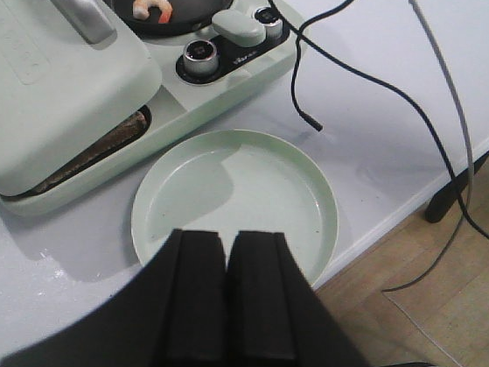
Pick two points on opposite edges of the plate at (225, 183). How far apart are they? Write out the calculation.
Physical size ~ 18.3 cm
Edge pixels: (138, 190), (337, 214)
Apparent size = sqrt((337 - 138)**2 + (214 - 190)**2) = 200 px
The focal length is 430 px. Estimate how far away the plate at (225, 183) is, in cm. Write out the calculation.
Depth = focal length * physical size / apparent size = 430 * 18.3 / 200 = 39.3 cm
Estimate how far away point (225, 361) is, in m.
0.073
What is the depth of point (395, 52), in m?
0.518
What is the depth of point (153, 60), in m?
0.342
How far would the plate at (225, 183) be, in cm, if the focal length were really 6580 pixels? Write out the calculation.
Depth = focal length * physical size / apparent size = 6580 * 18.3 / 200 = 602.1 cm
